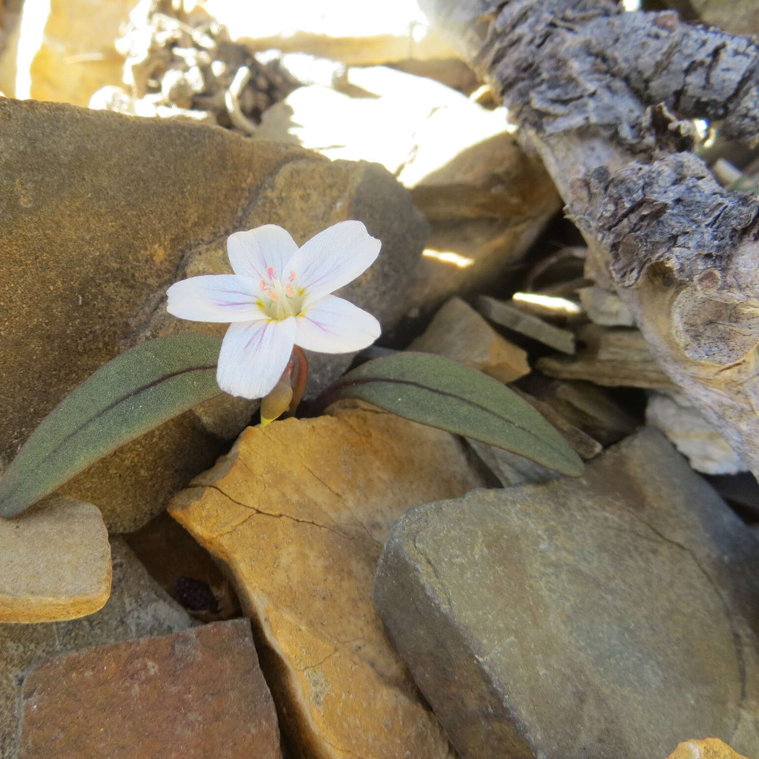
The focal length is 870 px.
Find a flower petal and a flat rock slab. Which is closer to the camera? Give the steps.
Flower petal: pixel (215, 299), depth: about 7.1 cm
Flat rock slab: pixel (472, 342), depth: about 9.8 cm
Depths: 7.1 < 9.8
Closer: flower petal
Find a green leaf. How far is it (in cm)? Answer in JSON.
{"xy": [457, 406], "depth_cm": 8.2}
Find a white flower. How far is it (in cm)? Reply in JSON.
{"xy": [280, 301], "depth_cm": 7.2}
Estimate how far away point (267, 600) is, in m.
0.076
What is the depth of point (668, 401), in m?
0.096
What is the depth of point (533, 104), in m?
0.092
